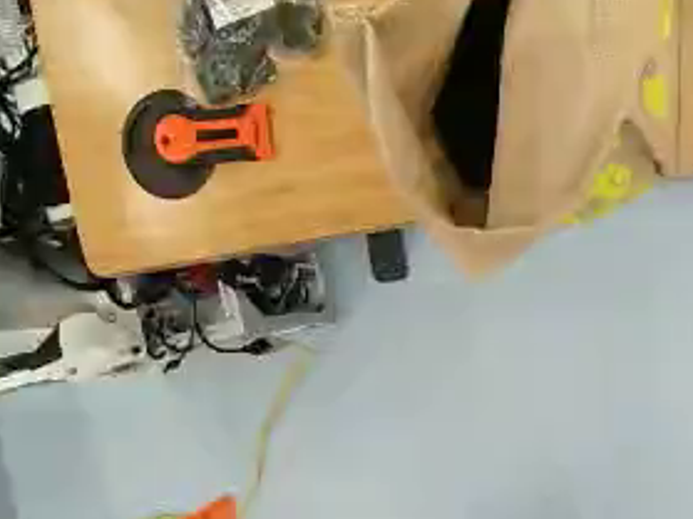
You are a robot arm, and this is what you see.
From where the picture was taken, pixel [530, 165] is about 0.237 meters away.
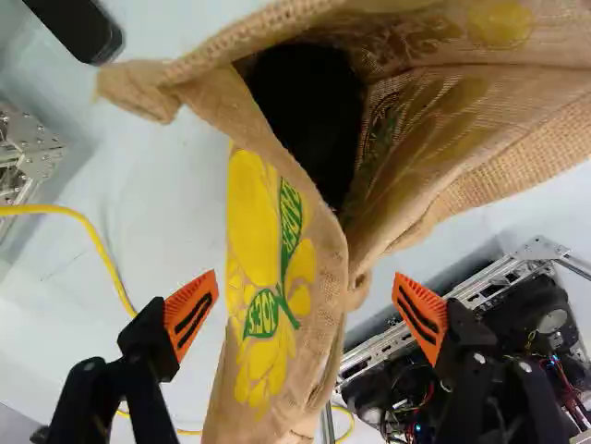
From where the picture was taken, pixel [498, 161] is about 0.101 meters away.
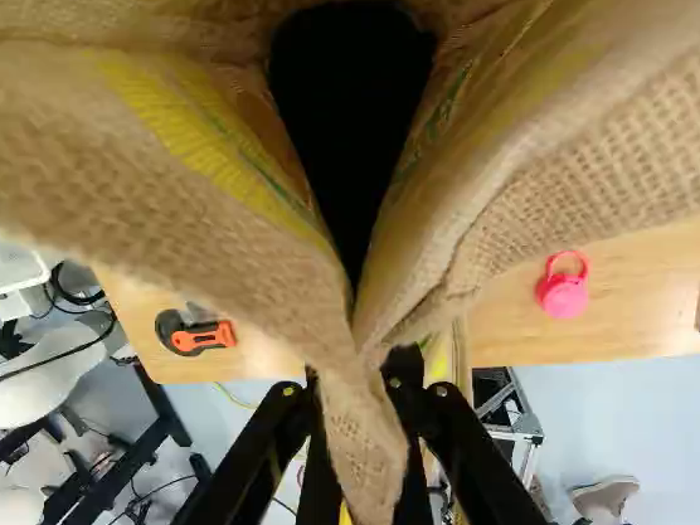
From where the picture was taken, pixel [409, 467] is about 0.093 meters away.
